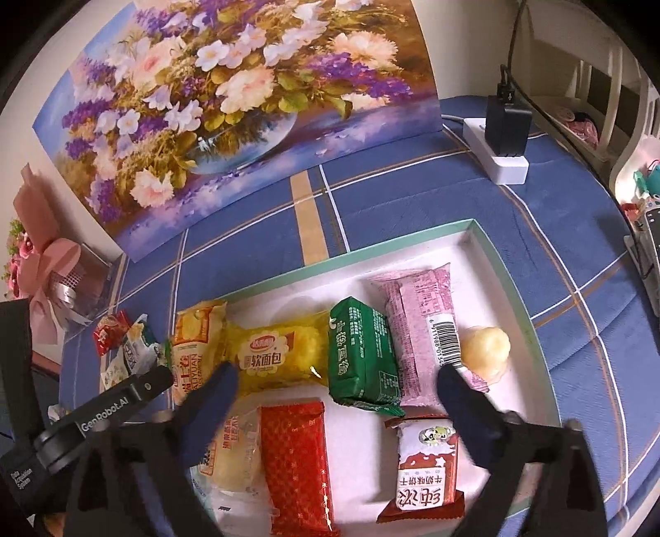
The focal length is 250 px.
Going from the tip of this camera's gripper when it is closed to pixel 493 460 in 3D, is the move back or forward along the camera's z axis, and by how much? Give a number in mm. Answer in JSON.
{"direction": "back", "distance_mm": 75}

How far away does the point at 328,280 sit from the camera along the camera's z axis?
227mm

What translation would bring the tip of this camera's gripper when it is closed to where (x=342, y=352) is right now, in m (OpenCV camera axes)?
(0.004, 0.002, 0.026)

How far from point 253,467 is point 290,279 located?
0.161 metres

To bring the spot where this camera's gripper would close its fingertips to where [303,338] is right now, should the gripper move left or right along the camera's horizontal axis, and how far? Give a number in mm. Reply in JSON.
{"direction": "left", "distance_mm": 22}

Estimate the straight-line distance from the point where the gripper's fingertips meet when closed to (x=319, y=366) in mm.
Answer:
39

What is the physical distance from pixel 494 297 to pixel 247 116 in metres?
0.341

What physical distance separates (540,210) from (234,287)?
35.8cm

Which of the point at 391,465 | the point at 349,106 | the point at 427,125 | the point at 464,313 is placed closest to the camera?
the point at 391,465

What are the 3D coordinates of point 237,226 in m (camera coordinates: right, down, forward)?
(-0.131, -0.087, 0.319)

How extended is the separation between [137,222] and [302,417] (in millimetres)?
407

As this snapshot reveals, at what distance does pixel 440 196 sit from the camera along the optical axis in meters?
0.245

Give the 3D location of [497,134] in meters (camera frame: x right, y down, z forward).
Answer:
(0.176, -0.167, 0.192)

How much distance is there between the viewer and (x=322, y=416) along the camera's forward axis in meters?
0.177

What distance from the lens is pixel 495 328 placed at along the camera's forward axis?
0.141 m

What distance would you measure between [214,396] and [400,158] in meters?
0.324

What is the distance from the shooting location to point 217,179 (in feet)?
1.027

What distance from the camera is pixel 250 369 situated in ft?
0.546

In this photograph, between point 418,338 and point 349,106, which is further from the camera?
point 349,106

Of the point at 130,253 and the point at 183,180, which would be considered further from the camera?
the point at 130,253

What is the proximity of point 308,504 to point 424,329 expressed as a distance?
15.7 cm

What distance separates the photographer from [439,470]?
0.394 ft

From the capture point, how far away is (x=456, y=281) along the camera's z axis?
199 mm

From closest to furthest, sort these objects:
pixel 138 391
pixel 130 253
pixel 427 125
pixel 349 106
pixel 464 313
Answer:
pixel 138 391, pixel 464 313, pixel 349 106, pixel 427 125, pixel 130 253

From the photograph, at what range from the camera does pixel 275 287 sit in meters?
0.227

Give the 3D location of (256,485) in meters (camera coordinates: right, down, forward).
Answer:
(-0.058, 0.147, 0.142)

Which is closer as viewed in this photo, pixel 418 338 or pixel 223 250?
pixel 418 338
